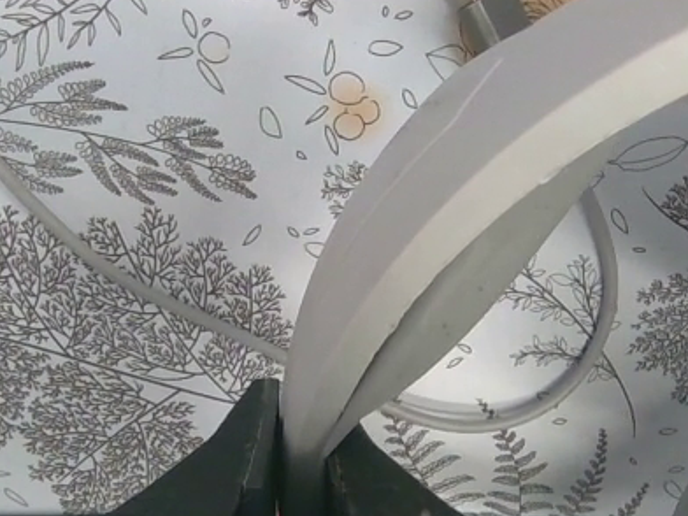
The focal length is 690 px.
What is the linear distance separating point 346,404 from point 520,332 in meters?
0.125

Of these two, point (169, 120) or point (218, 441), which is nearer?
point (218, 441)

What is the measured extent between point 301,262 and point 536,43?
0.114m

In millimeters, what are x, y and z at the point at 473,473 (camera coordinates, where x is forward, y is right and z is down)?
(226, 43, 71)

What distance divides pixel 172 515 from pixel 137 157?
0.441 ft

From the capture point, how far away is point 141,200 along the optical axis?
0.193 m

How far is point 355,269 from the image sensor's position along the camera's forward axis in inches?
3.92

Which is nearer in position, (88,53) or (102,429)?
(88,53)

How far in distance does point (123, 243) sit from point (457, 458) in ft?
0.413

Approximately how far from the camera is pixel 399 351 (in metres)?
0.103

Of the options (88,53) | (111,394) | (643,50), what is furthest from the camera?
(111,394)

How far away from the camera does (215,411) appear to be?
0.694 ft

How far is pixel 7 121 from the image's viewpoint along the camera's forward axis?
18.5cm

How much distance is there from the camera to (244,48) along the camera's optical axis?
186 millimetres

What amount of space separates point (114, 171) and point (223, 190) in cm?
3.1

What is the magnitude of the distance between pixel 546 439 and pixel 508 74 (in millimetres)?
159

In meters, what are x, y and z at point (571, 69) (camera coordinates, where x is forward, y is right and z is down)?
(0.089, 0.028, -0.023)

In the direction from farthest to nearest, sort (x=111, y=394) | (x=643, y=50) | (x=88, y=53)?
(x=111, y=394)
(x=88, y=53)
(x=643, y=50)

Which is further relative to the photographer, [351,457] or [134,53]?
[134,53]

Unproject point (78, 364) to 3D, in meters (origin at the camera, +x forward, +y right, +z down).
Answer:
(0.203, -0.081, 0.032)

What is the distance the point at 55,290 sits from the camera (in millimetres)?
197

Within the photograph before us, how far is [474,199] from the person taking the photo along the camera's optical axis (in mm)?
89

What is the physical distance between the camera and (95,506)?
0.216 meters
